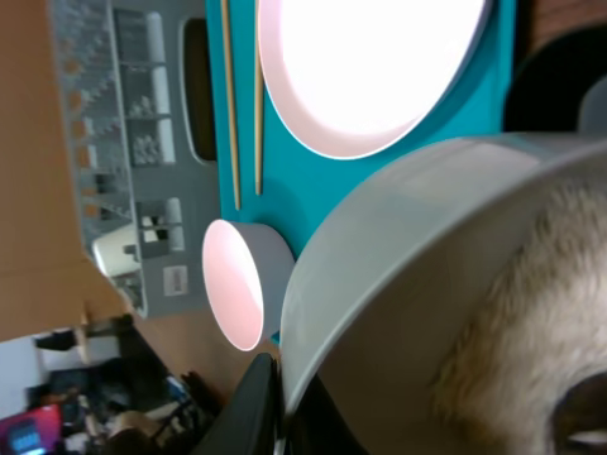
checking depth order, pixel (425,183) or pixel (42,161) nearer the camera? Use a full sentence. Between pixel (425,183) and pixel (42,161), the one closer to the camera is pixel (425,183).
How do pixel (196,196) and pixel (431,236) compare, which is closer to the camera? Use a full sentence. In this photo, of pixel (196,196) and pixel (431,236), the one closer to the camera is pixel (431,236).
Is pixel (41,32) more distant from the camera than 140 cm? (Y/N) N
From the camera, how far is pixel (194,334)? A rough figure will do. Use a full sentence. From the viewpoint of this photo, pixel (194,334) is 61 cm away.
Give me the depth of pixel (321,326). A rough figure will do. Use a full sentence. The camera's distance to pixel (321,326) comes out to 7 cm.
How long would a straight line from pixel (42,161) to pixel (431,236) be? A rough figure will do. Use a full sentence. Pixel (431,236) lies at a distance from pixel (42,161) of about 99 cm.
